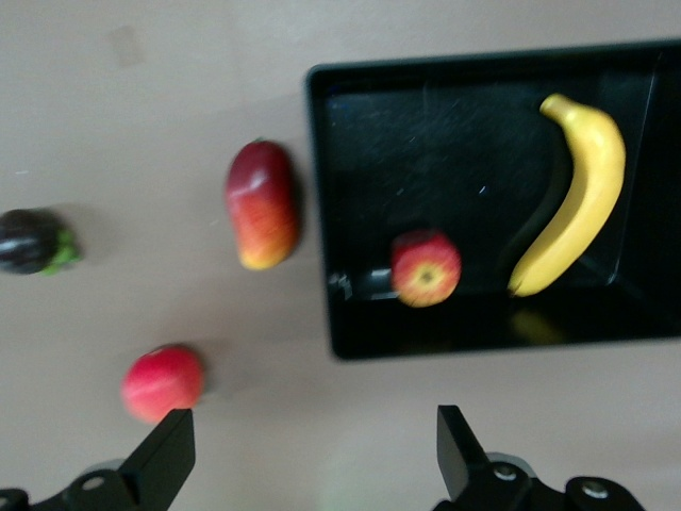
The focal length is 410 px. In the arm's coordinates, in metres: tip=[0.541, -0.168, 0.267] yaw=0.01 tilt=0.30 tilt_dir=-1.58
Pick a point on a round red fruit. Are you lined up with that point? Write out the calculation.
Round red fruit: pixel (163, 383)
Going straight down, the gripper lands at: (334, 221)
Error right in the image: about -0.181 m
Error up in the image: about -0.154 m
Image right, in the arm's axes = (cos(yaw), sin(yaw)) = (cos(0.01), sin(0.01)) = (1.000, 0.010)
Image up, in the arm's axes = (-sin(yaw), cos(yaw)) = (-0.010, 1.000)
Move = error right * image right + error up * image up = -0.181 * (1.000, 0.010) + (-0.154) * (-0.010, 1.000) = (-0.179, -0.156) m
New position = tip + move = (0.541, -0.168) + (-0.179, -0.156) = (0.362, -0.324) m
Length of the move = sqrt((-0.179)^2 + (-0.156)^2) = 0.237 m
Lined up (within 0.02 m)? 0.237 >= 0.02, so no
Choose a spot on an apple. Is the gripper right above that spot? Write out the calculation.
Apple: pixel (426, 268)
Going straight down, the gripper lands at: (334, 221)
Error right in the image: about 0.083 m
Error up in the image: about -0.029 m
Image right, in the arm's axes = (cos(yaw), sin(yaw)) = (cos(0.01), sin(0.01)) = (1.000, 0.010)
Image up, in the arm's axes = (-sin(yaw), cos(yaw)) = (-0.010, 1.000)
Move = error right * image right + error up * image up = 0.083 * (1.000, 0.010) + (-0.029) * (-0.010, 1.000) = (0.083, -0.028) m
New position = tip + move = (0.541, -0.168) + (0.083, -0.028) = (0.624, -0.196) m
Length of the move = sqrt(0.083^2 + (-0.028)^2) = 0.088 m
Lined up (within 0.02 m)? 0.088 >= 0.02, so no
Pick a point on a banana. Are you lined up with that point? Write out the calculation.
Banana: pixel (580, 208)
Going straight down, the gripper lands at: (334, 221)
Error right in the image: about 0.227 m
Error up in the image: about 0.018 m
Image right, in the arm's axes = (cos(yaw), sin(yaw)) = (cos(0.01), sin(0.01)) = (1.000, 0.010)
Image up, in the arm's axes = (-sin(yaw), cos(yaw)) = (-0.010, 1.000)
Move = error right * image right + error up * image up = 0.227 * (1.000, 0.010) + 0.018 * (-0.010, 1.000) = (0.227, 0.020) m
New position = tip + move = (0.541, -0.168) + (0.227, 0.020) = (0.768, -0.148) m
Length of the move = sqrt(0.227^2 + 0.020^2) = 0.228 m
Lined up (within 0.02 m)? 0.228 >= 0.02, so no
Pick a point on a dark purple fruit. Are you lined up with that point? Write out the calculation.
Dark purple fruit: pixel (33, 242)
Going straight down, the gripper lands at: (334, 221)
Error right in the image: about -0.280 m
Error up in the image: about -0.002 m
Image right, in the arm's axes = (cos(yaw), sin(yaw)) = (cos(0.01), sin(0.01)) = (1.000, 0.010)
Image up, in the arm's axes = (-sin(yaw), cos(yaw)) = (-0.010, 1.000)
Move = error right * image right + error up * image up = -0.280 * (1.000, 0.010) + (-0.002) * (-0.010, 1.000) = (-0.280, -0.005) m
New position = tip + move = (0.541, -0.168) + (-0.280, -0.005) = (0.261, -0.173) m
Length of the move = sqrt((-0.280)^2 + (-0.005)^2) = 0.280 m
Lined up (within 0.02 m)? 0.280 >= 0.02, so no
